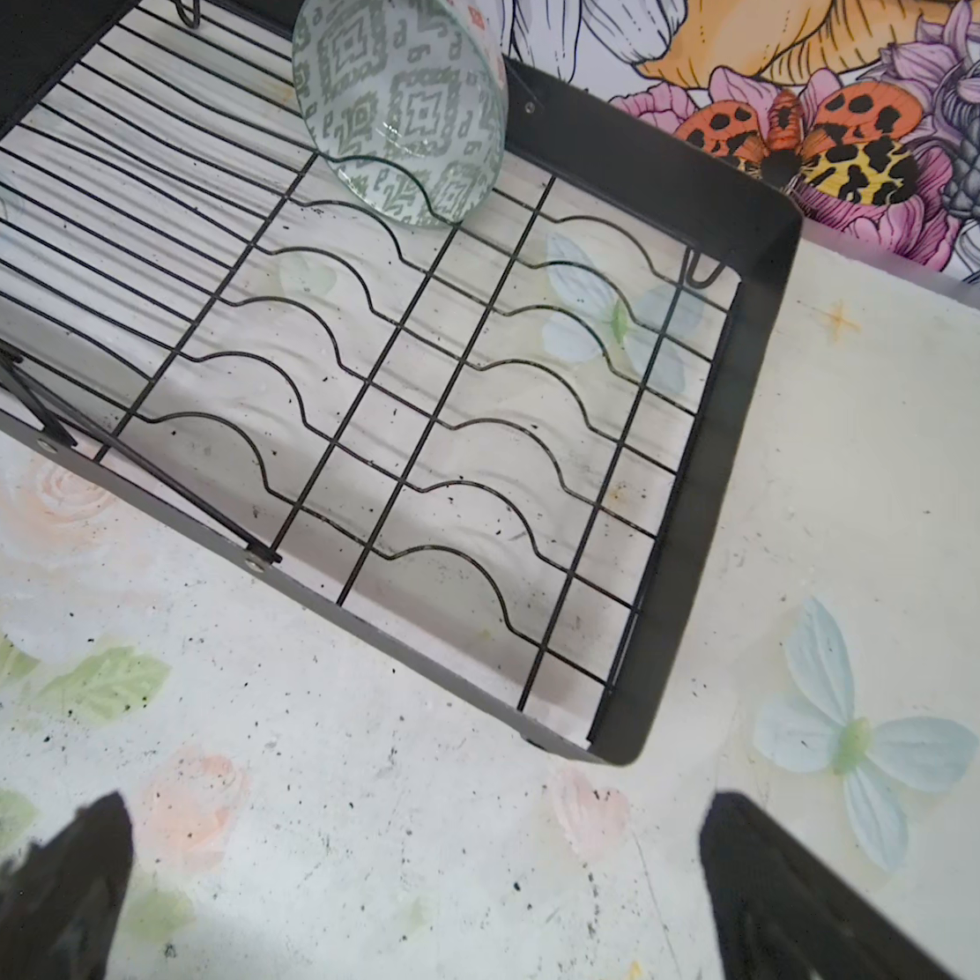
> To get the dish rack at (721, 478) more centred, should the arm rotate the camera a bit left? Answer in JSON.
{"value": "no"}
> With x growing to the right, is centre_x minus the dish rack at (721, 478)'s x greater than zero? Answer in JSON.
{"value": "no"}
